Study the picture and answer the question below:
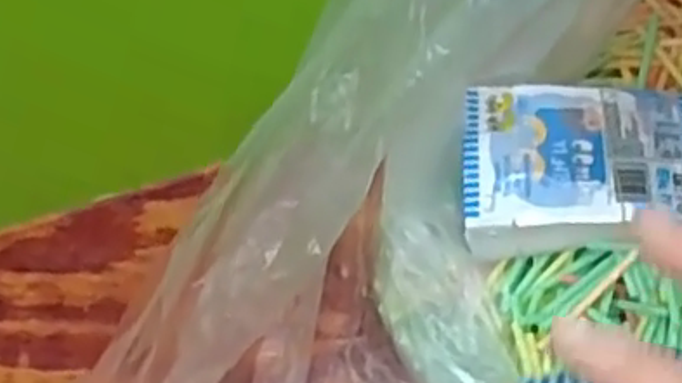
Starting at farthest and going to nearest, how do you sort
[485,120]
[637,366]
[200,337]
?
1. [485,120]
2. [200,337]
3. [637,366]

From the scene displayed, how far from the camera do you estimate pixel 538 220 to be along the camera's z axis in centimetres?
40.8

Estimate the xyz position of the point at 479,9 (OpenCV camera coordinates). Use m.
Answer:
(0.038, -0.050, 0.266)

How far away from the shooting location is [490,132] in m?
0.425

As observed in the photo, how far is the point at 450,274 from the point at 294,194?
11.6 cm

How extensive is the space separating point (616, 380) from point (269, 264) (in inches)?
5.60

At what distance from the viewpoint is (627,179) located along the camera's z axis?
0.408 metres

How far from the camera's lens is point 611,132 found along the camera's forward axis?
1.373 feet

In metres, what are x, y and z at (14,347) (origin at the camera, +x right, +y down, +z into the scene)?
(-0.152, 0.073, 0.478)

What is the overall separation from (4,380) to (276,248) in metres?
0.193

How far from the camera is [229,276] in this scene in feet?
1.148

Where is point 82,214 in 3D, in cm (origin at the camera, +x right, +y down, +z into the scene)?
(-13.0, 1.1, 51.2)

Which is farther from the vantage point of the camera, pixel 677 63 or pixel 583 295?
pixel 677 63

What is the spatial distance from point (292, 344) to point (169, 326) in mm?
82

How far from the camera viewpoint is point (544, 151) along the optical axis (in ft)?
1.366

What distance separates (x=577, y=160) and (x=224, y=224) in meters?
0.160

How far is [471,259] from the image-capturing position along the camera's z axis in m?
0.430

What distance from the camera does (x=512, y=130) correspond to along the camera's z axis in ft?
1.394

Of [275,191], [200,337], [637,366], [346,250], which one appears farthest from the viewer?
[346,250]

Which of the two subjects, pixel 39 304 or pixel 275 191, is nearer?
pixel 275 191

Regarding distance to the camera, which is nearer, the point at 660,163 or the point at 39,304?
the point at 660,163

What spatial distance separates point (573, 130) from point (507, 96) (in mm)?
34

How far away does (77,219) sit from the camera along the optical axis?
51.2 cm
